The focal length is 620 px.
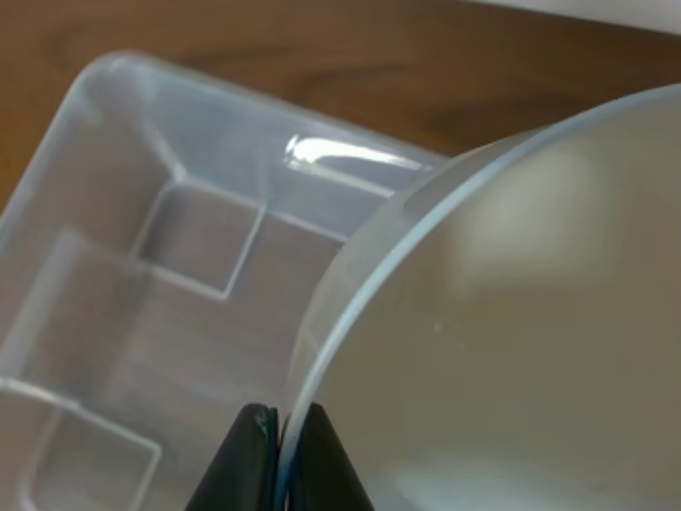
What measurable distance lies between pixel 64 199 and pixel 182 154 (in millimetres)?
102

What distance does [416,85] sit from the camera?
0.454 m

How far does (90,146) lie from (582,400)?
277 mm

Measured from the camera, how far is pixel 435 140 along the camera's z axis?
44.3 cm

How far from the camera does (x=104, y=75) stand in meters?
0.309

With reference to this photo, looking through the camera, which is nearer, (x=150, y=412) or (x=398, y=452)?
(x=398, y=452)

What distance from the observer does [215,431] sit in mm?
390

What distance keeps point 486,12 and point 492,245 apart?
0.389 metres

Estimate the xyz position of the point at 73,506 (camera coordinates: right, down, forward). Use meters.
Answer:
(-0.167, 0.157, 0.379)

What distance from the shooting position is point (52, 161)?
0.983ft

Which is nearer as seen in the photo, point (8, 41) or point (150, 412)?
point (150, 412)

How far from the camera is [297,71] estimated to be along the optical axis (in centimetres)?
45.7

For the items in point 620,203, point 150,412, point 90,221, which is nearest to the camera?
point 620,203

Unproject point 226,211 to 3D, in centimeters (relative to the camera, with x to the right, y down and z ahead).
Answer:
(-8.0, -3.1, 42.6)

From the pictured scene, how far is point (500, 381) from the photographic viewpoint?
0.143 meters

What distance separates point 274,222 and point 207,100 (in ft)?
0.398

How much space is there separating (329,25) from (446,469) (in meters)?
0.394

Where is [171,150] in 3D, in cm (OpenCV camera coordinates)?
(-11.2, -7.0, 39.9)

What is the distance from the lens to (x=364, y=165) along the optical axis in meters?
0.338

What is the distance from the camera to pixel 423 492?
5.47 inches

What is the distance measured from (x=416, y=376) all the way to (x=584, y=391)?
0.040 m

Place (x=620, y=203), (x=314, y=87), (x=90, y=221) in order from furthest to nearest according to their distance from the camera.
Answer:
(x=314, y=87) → (x=90, y=221) → (x=620, y=203)

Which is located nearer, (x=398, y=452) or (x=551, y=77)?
(x=398, y=452)
